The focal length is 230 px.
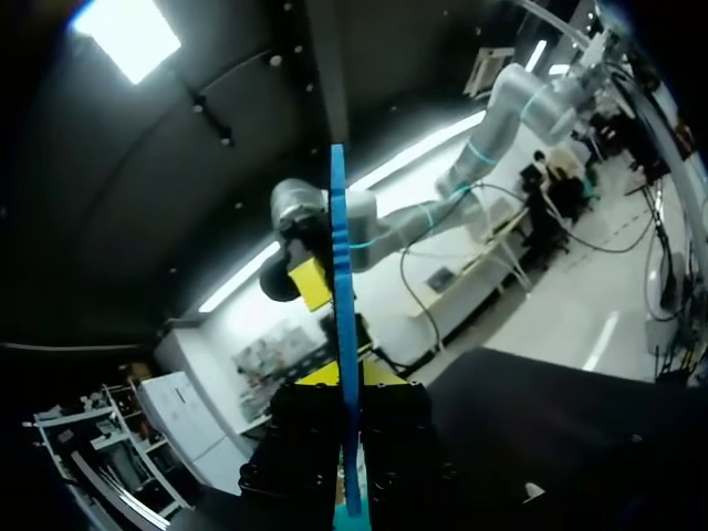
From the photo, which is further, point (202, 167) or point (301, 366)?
point (301, 366)

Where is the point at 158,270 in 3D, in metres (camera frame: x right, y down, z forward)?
(-2.875, -0.026, 2.527)

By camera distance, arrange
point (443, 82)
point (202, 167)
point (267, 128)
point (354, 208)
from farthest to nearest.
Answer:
point (443, 82)
point (267, 128)
point (202, 167)
point (354, 208)

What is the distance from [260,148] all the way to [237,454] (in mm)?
3869

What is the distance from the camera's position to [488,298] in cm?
303.3

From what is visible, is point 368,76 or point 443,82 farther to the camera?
point 443,82

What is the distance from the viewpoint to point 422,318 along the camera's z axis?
9.881 feet

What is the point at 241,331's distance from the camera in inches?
124.89

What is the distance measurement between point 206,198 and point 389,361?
312.2 centimetres

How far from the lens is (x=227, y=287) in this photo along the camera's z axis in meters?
2.789

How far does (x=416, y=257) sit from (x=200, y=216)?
2.959 metres

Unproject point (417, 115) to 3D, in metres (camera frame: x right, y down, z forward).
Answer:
(1.064, -2.680, 3.244)

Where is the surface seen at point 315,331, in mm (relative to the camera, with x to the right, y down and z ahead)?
(-509, 763, 2922)

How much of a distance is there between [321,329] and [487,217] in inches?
118.10

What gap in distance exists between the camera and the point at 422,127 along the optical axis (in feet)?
10.564

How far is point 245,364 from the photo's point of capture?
305.9 centimetres

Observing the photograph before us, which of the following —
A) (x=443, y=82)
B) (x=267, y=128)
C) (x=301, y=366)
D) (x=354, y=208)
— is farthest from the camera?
(x=443, y=82)

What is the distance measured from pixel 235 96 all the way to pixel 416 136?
276.0 centimetres

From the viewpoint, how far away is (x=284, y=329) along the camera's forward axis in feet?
10.222

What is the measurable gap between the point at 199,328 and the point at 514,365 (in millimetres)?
4160

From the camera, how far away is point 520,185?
3.251m

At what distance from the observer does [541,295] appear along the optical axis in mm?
1959

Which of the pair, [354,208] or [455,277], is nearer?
[354,208]
